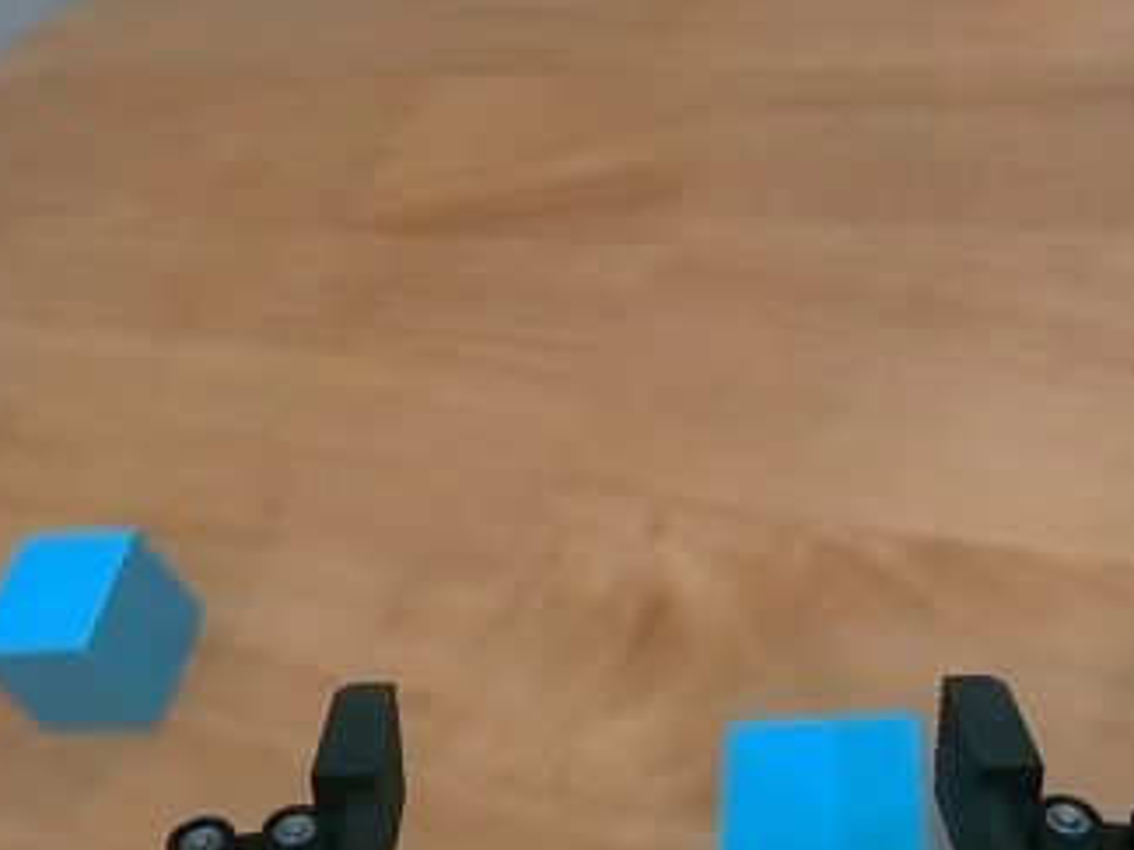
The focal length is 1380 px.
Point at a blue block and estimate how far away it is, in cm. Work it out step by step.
Location: (89, 627)
Edge pixels: (39, 723), (140, 539)
Apparent size = sqrt((140 - 39)**2 + (723 - 539)**2) = 210 px
True size ~ 4.5 cm
Depth = focal length * true size / apparent size = 1380 * 4.5 / 210 = 29.6 cm
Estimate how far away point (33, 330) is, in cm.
41.1
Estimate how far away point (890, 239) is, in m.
0.33
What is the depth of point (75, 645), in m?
0.27
